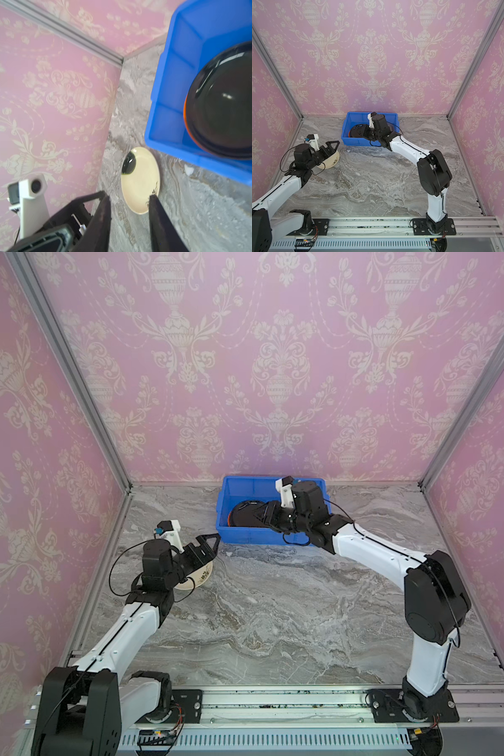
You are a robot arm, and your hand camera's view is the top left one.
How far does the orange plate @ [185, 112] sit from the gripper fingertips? 219 millimeters
